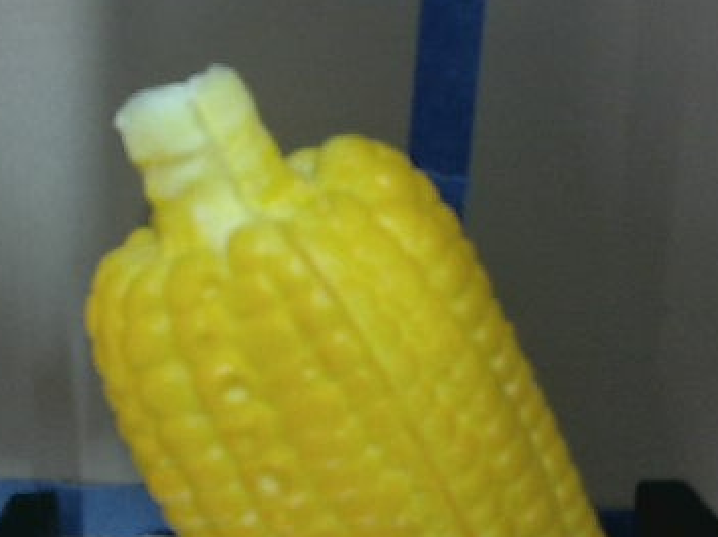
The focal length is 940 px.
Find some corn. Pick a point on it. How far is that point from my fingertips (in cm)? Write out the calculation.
Where the fingertips would meet: pixel (340, 509), depth ≈ 16.0 cm
Corn: pixel (335, 422), depth ≈ 11.0 cm
Ahead = object depth - fingertip depth = 11.0 - 16.0 = -5.0 cm
Right of the fingertips ≈ -0.4 cm
Down from the fingertips ≈ -2.8 cm
Distance = √(ahead² + right² + down²) = √((-5.0)² + (-0.4)² + (-2.8)²) = 5.7 cm
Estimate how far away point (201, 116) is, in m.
0.113
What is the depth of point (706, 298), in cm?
15.9
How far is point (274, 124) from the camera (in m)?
0.152
